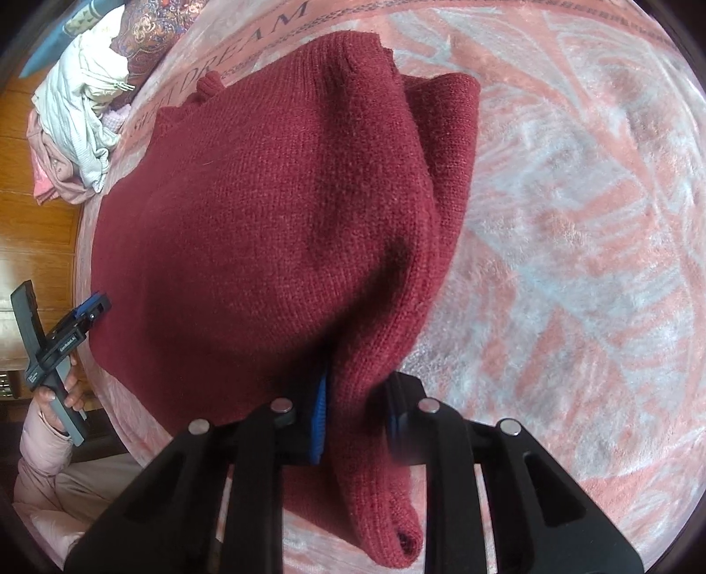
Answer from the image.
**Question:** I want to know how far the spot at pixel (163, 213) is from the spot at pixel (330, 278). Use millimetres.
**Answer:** 118mm

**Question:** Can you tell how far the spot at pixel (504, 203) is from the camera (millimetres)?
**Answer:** 96mm

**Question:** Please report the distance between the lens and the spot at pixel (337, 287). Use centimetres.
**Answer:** 9.7cm

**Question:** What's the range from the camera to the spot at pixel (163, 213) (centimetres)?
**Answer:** 12.8cm

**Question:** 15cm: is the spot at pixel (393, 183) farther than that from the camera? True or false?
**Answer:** false

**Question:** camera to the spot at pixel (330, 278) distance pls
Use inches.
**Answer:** 3.8in

